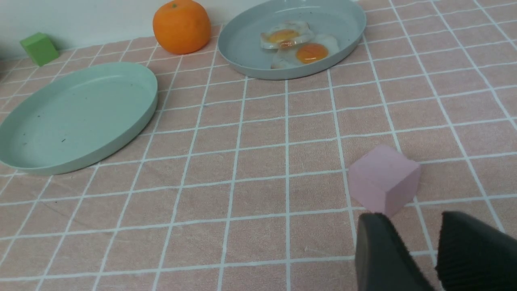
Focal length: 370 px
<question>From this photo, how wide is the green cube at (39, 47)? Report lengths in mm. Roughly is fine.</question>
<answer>38 millimeters</answer>
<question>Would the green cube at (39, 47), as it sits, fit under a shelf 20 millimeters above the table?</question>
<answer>no</answer>
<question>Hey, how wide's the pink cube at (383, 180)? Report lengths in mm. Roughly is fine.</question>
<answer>52 millimeters</answer>
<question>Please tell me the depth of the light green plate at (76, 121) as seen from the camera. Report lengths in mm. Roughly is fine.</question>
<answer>436 millimeters</answer>
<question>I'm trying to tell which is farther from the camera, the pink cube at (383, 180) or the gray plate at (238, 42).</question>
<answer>the gray plate</answer>
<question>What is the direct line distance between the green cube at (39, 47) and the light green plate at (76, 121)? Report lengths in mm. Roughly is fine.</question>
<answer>211 millimeters</answer>
